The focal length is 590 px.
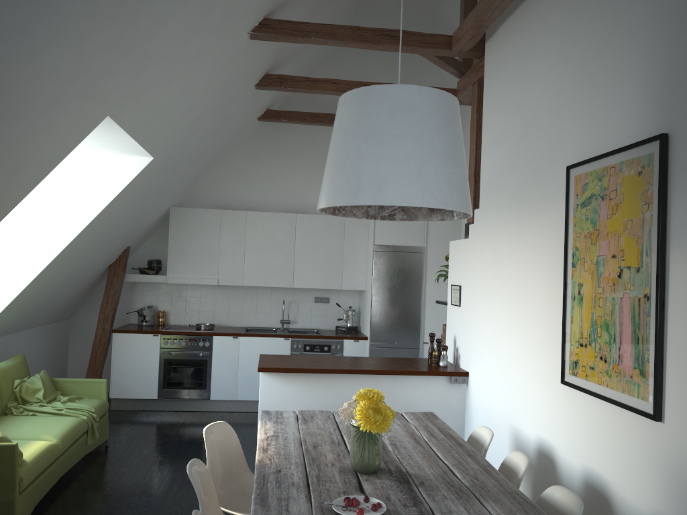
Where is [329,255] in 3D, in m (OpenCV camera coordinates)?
(-0.18, -0.02, 7.29)

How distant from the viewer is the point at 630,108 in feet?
8.98

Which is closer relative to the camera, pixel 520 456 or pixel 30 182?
pixel 520 456

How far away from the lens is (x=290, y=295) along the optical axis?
7681 millimetres

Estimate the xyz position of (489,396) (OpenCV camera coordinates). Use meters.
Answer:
(1.06, 1.01, 4.31)

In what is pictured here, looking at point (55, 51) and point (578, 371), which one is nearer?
point (55, 51)

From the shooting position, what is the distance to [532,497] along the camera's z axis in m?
3.56

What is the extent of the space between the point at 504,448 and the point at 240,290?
4411mm

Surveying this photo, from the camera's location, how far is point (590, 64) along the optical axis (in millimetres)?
3114

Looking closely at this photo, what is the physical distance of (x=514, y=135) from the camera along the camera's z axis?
407cm

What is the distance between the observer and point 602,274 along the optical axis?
2855 millimetres

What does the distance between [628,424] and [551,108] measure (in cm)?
185

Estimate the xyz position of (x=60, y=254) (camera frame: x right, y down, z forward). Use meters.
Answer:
(-2.40, -0.03, 5.04)

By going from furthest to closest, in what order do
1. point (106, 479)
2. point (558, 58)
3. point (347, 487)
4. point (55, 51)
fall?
point (106, 479), point (558, 58), point (55, 51), point (347, 487)

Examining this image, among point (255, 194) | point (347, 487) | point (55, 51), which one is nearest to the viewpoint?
point (347, 487)

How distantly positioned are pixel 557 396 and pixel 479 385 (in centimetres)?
125

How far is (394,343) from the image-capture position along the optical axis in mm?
7053

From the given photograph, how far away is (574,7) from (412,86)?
1501 millimetres

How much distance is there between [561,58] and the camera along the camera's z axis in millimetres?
3430

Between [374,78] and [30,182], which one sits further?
[374,78]

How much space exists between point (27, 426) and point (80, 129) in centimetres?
229

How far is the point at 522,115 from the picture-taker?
3.95 metres

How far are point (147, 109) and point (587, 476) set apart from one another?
3.54 metres
